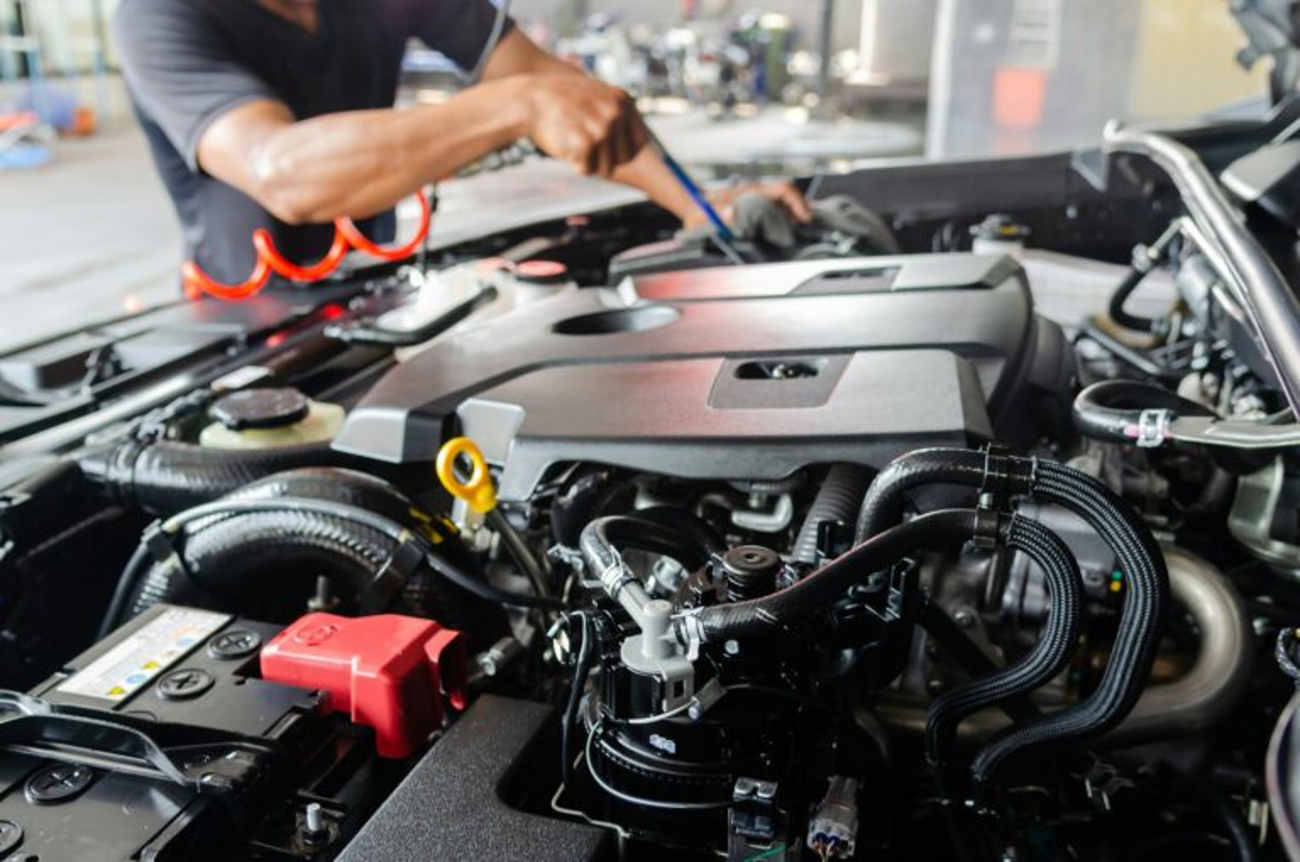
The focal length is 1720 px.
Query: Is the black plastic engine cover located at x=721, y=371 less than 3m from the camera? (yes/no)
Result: yes
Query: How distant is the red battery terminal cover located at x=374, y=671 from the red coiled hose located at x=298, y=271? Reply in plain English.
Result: The distance of the red coiled hose located at x=298, y=271 from the red battery terminal cover located at x=374, y=671 is about 0.86m.
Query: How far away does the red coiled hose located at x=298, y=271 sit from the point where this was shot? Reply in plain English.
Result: The red coiled hose located at x=298, y=271 sits 1.87m from the camera.
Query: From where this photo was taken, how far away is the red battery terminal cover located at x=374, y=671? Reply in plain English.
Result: Measured from the camera, the red battery terminal cover located at x=374, y=671 is 1.10m away.
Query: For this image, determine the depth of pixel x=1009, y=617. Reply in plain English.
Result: Relative to the camera, pixel x=1009, y=617 sits at a depth of 1.27m.
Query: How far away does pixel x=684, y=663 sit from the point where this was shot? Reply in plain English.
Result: Seen from the camera, pixel x=684, y=663 lies at a depth of 1.02m.
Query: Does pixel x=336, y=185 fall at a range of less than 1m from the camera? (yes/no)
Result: no
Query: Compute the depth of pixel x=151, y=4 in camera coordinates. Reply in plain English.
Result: From the look of it, pixel x=151, y=4 is 1.99m from the camera.
